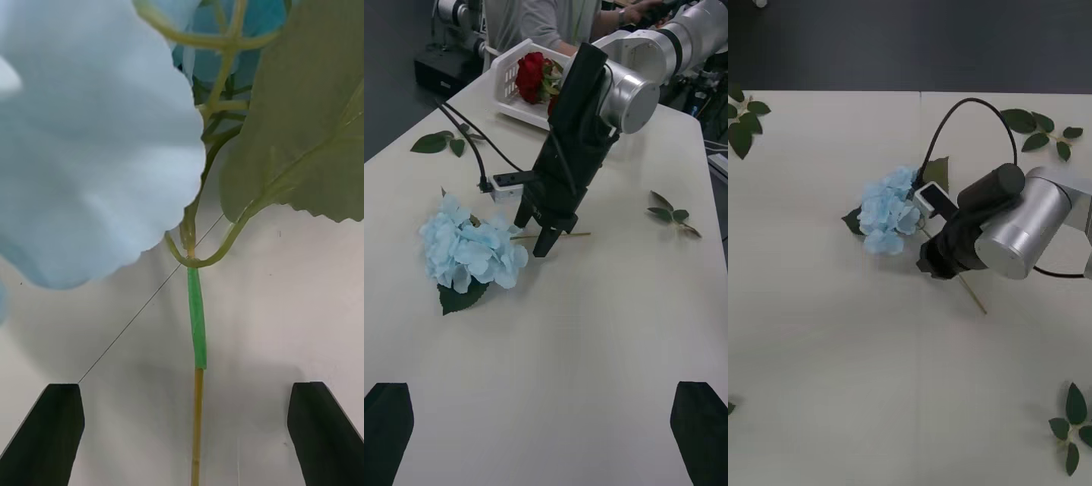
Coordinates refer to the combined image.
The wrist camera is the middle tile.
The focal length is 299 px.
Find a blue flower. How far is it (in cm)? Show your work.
Pixel: (466, 250)
Opposite edges: (453, 288), (485, 222)
Size in pixels = √((485 − 453)² + (288 − 222)²) = 73 px
Physical size ≈ 10.2 cm
Distance from the camera = focal length × physical size ÷ size in pixels = 299 × 10.2 ÷ 73 = 41.8 cm
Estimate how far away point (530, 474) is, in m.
0.313
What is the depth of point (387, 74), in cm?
223.2
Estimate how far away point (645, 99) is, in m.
0.348
